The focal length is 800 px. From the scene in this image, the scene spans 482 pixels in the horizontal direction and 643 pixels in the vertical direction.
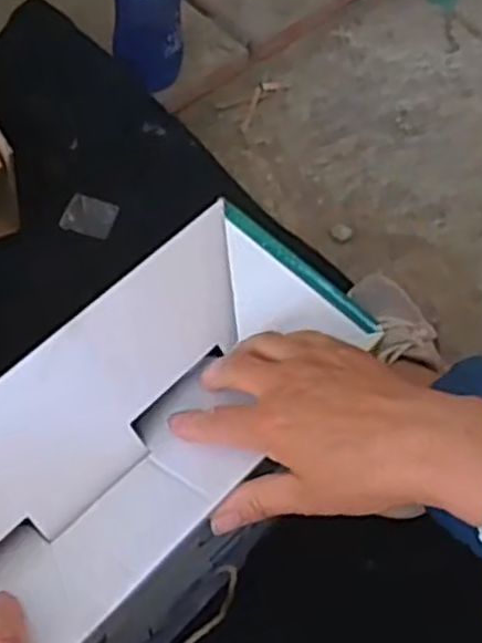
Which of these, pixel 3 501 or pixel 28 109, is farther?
pixel 28 109

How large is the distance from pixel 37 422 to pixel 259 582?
1.174ft

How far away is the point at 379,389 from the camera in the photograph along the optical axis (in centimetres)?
38.1

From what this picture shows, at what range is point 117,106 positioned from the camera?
91.0 centimetres

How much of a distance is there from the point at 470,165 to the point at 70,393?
71.5 centimetres

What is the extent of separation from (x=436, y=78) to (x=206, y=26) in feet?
1.024

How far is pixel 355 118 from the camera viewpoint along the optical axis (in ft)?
3.365

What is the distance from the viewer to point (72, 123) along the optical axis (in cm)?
90.1

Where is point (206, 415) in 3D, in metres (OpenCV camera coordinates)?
(-0.019, 0.051, 0.434)

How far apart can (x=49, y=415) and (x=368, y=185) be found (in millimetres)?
620

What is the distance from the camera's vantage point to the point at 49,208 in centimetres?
88.8

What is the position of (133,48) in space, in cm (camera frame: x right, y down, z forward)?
(-12.5, -31.6, 91.1)

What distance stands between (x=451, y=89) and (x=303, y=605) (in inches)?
27.15

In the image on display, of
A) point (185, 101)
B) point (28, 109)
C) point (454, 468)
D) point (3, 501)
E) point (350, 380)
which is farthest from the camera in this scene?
point (185, 101)

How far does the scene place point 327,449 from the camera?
0.382 metres

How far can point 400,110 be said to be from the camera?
3.430 ft

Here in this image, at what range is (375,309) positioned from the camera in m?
0.843

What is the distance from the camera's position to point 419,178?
985mm

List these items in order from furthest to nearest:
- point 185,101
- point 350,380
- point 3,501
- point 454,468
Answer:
point 185,101 > point 3,501 > point 350,380 > point 454,468

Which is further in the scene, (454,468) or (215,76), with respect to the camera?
(215,76)

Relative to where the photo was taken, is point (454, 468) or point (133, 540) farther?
point (133, 540)

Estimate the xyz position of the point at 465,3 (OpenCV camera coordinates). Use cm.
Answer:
(31.2, -44.1, 111.8)

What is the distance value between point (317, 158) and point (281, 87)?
11.8cm
